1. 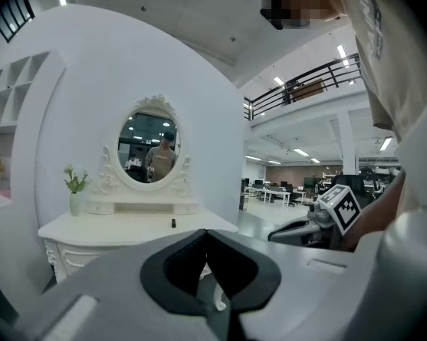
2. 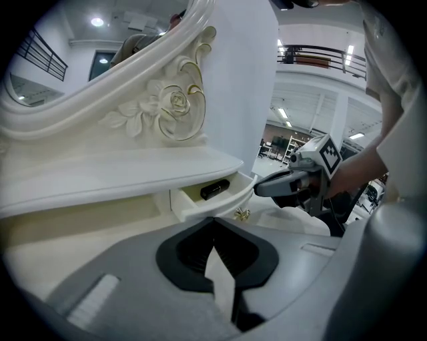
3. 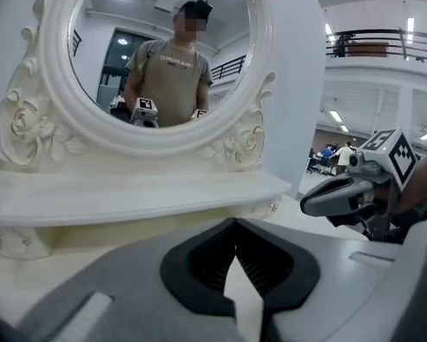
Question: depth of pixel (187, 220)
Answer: approximately 11.6 inches

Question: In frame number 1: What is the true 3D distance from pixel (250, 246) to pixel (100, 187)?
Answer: approximately 36.8 inches

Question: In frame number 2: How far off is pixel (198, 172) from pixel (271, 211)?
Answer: approximately 8.6 inches

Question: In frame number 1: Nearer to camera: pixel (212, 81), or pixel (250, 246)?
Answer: pixel (250, 246)

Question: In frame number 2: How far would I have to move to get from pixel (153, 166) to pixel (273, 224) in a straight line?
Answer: approximately 10.2 inches

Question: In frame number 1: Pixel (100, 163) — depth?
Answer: approximately 22.8 inches

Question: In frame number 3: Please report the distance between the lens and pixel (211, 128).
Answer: approximately 11.6 inches

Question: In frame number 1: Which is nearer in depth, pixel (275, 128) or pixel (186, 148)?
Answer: pixel (186, 148)

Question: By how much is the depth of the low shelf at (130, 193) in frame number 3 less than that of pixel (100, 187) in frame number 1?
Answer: 14.1 inches

